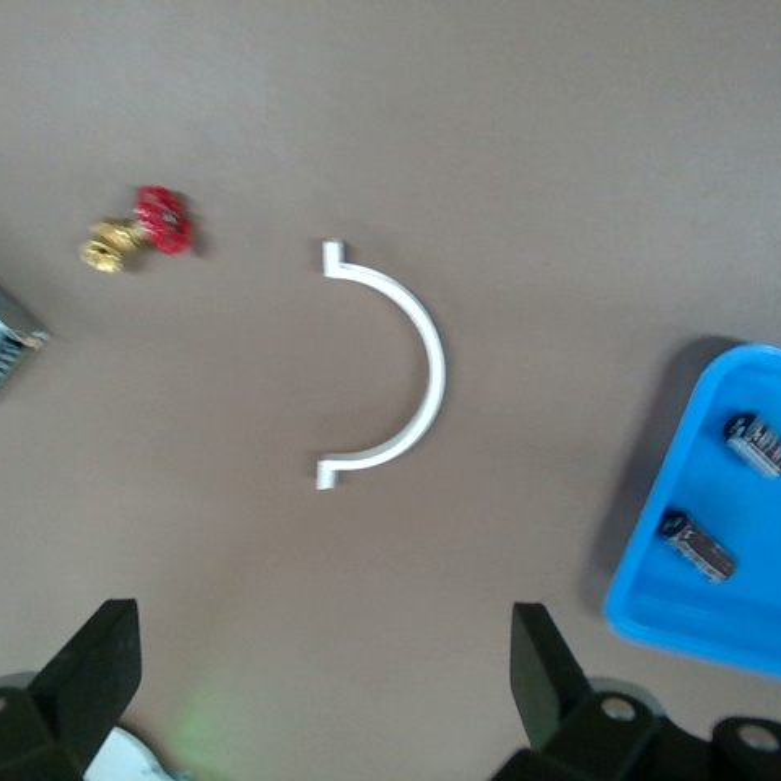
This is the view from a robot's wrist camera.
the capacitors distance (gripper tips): 439 millimeters
